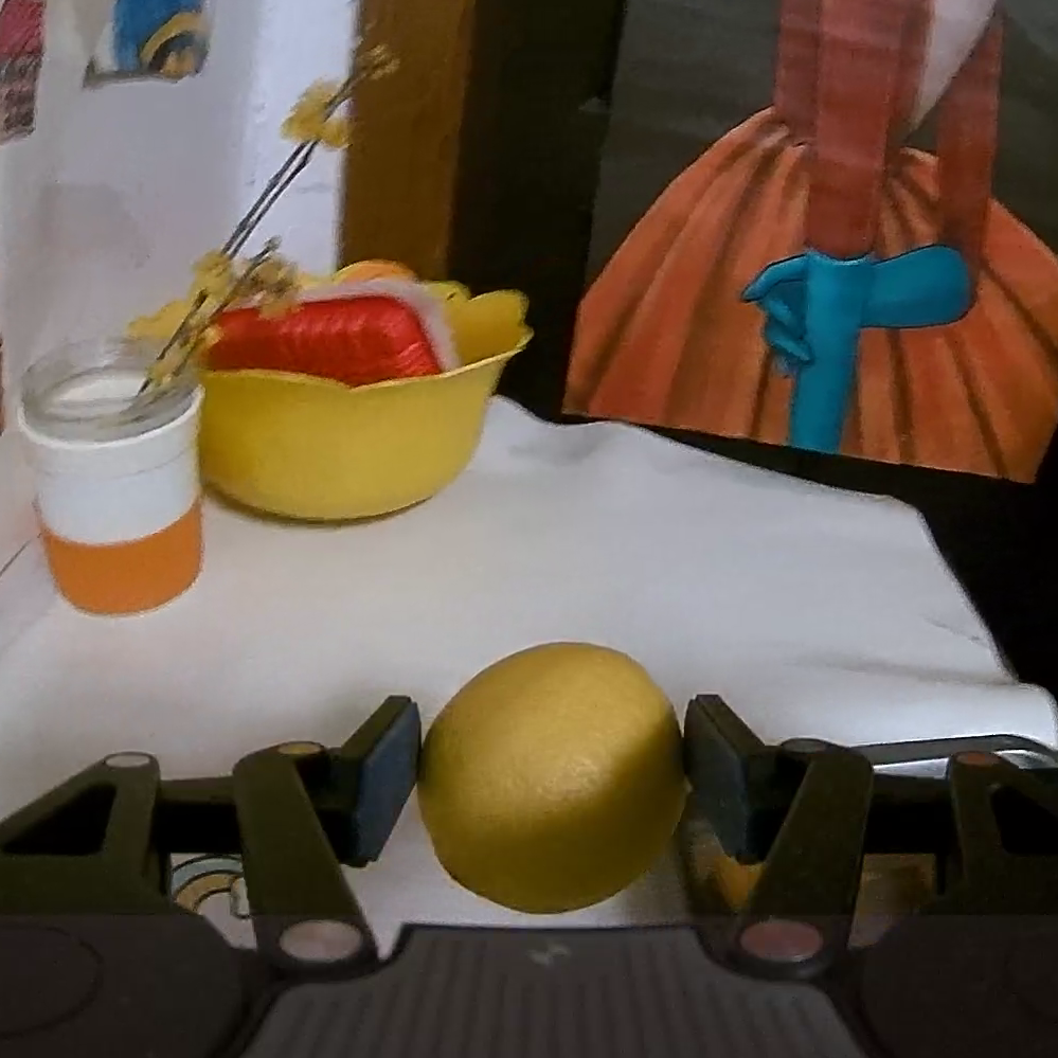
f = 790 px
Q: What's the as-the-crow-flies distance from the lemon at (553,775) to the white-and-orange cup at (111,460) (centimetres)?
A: 23.0 cm
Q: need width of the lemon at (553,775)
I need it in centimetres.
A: 5.4 cm
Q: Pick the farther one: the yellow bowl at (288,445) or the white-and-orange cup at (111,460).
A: the yellow bowl
